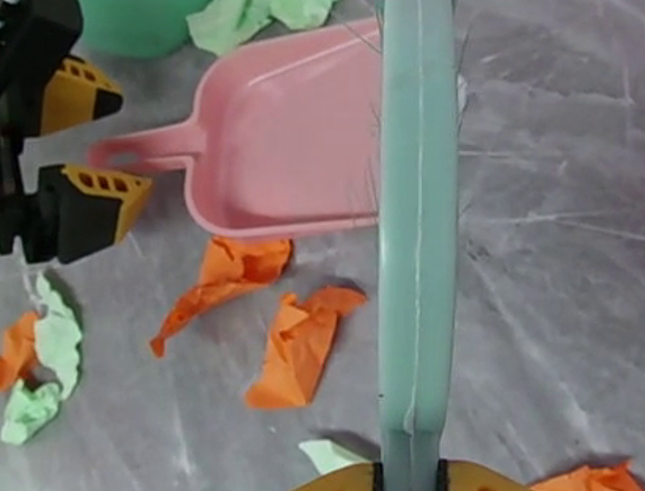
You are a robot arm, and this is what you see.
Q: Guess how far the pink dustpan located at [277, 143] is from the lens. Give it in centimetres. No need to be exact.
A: ~41 centimetres
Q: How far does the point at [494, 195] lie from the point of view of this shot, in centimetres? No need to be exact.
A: ~34 centimetres
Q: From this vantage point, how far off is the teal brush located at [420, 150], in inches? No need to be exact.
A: ~3 inches
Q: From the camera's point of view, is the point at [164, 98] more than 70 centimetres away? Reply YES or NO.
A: NO
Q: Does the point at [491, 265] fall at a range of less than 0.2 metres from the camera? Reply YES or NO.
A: NO
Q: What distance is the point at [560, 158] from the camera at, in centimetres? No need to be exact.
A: ~33 centimetres
